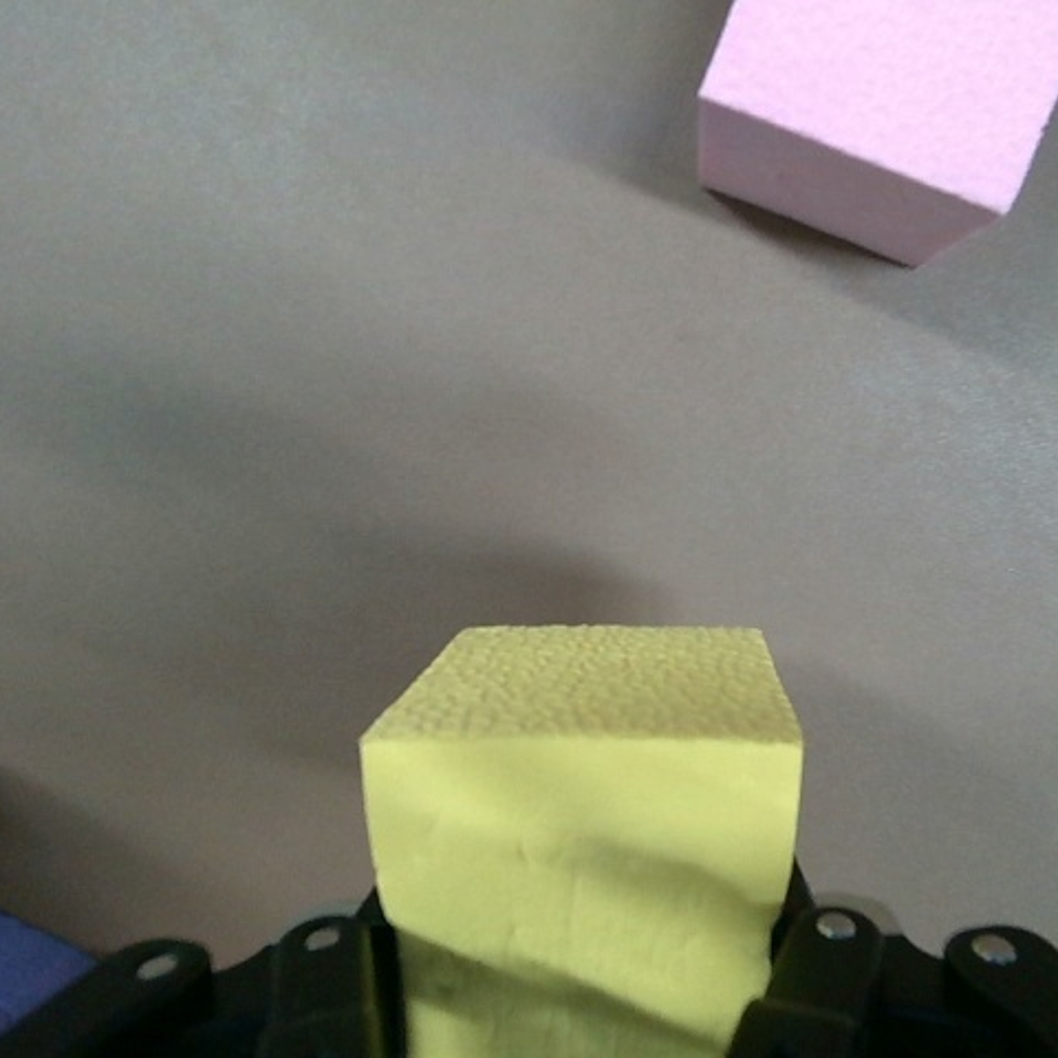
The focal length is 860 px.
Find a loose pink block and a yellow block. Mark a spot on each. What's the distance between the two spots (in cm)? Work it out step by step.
Loose pink block: pixel (898, 102), depth: about 15.4 cm
Yellow block: pixel (585, 774), depth: about 11.0 cm
Difference in the image plane: about 12.2 cm
Depth difference = 15.4 - 11.0 = 4.4 cm
Distance = sqrt(difference in the image plane^2 + depth difference^2) = sqrt(12.2^2 + 4.4^2) = 13.0 cm
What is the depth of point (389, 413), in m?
0.219
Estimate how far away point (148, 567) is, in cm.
22.6
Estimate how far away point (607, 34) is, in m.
0.208
